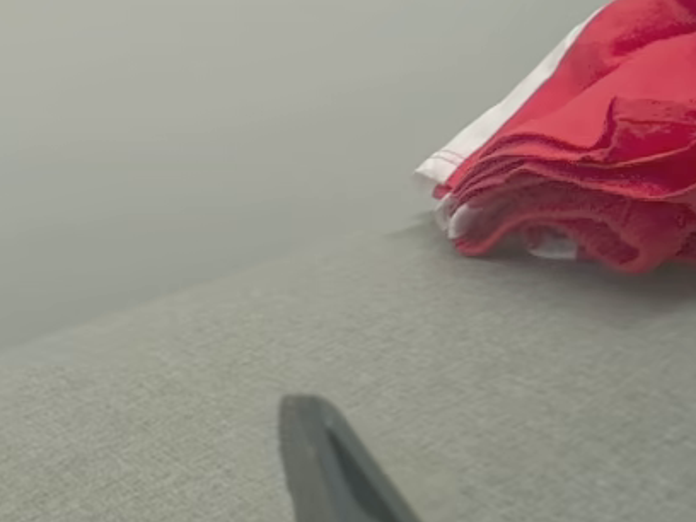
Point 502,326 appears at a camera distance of 0.325 m.
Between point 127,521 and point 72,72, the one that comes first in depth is point 127,521.
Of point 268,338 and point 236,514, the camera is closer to point 236,514.
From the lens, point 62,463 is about 0.234 m away.
